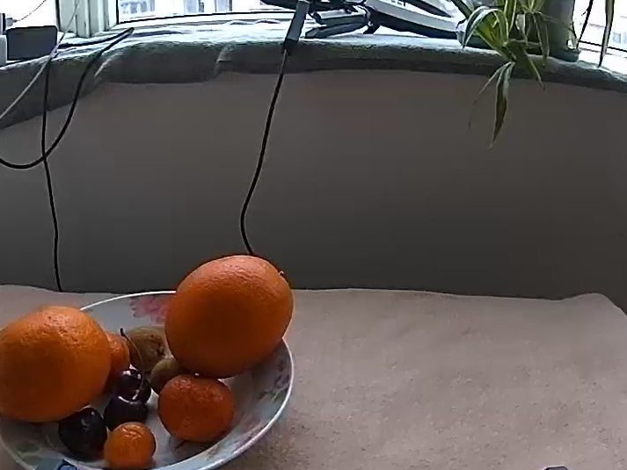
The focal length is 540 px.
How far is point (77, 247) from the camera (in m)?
0.568
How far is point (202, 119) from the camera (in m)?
0.498
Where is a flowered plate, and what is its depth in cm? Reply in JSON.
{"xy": [264, 388], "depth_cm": 30.4}
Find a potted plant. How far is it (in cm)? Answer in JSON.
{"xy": [504, 0], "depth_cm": 38.7}
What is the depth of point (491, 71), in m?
0.467
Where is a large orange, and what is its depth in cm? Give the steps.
Position in the image: (230, 313)
Opposite edges: (178, 359), (277, 271)
Span in pixels = √((277 - 178)² + (359 - 271)²) = 132 px
Actual span ≈ 7.4 cm
Distance from the camera = focal length · actual span / span in pixels = 540 · 7.4 / 132 = 30.3 cm
